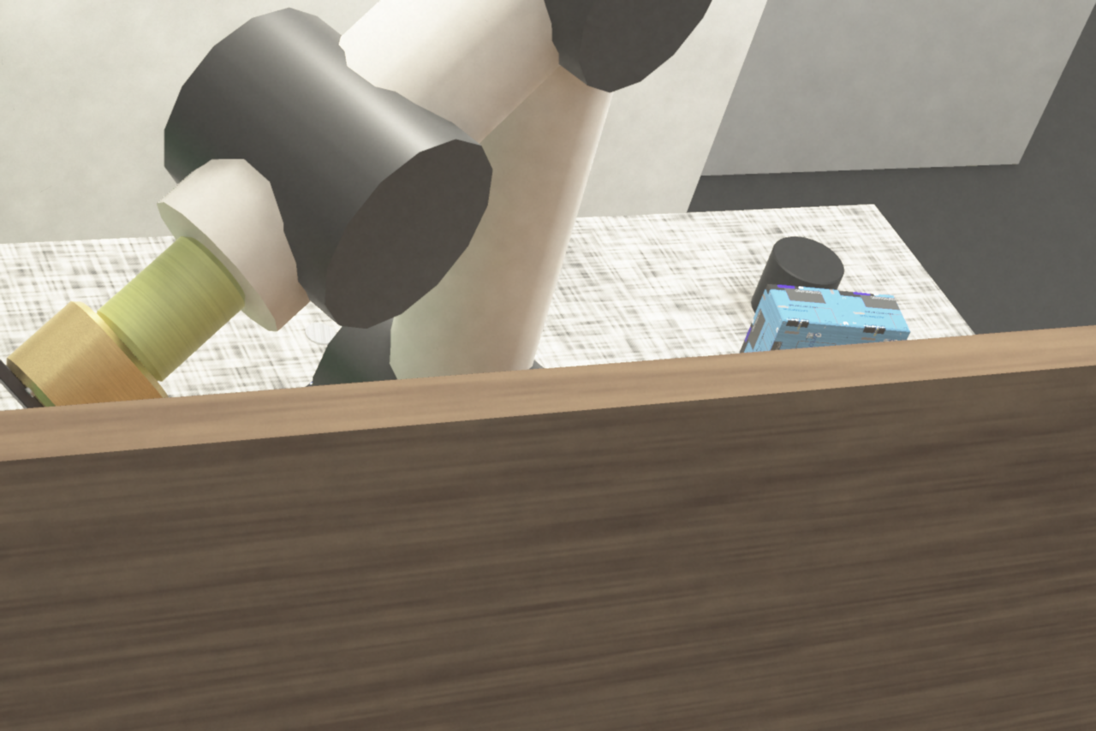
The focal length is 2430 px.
What depth does the camera see the coin near (319, 333) at (feet)?
5.5
Give me the direct distance from pixel (751, 306) to pixel (329, 326). (in feet)
1.1
Please tell me the depth of pixel (493, 287) as seen from the camera. (in feet)
4.1
Which is farther out, pixel (1075, 101) or pixel (413, 278)?
pixel (1075, 101)
distance from camera to pixel (187, 676) (feet)?
2.5
